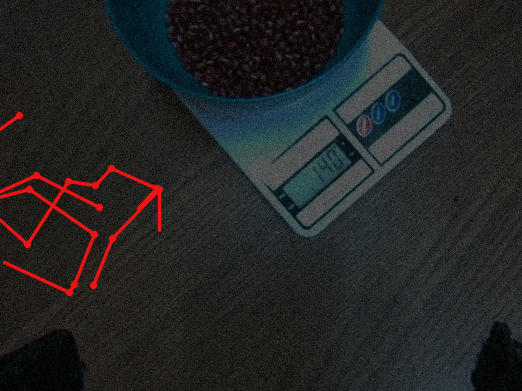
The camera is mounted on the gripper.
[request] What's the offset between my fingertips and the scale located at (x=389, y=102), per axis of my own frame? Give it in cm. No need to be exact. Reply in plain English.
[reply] The move that takes the tool tip to the scale located at (x=389, y=102), in its own frame, is 8 cm to the right, 0 cm up and 24 cm forward.
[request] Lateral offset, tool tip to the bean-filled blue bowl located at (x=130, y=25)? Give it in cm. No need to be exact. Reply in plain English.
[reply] The arm's lateral step to align the jaws with the bean-filled blue bowl located at (x=130, y=25) is 9 cm to the left.
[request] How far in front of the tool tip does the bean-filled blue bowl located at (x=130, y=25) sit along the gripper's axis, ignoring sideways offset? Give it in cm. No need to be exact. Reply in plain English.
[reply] For the fingertips to be even with the bean-filled blue bowl located at (x=130, y=25), the arm must advance 21 cm.
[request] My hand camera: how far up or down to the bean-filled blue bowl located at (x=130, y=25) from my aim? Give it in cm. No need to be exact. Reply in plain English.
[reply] In the gripper frame, the vertical correction needed to align with the bean-filled blue bowl located at (x=130, y=25) is 6 cm up.
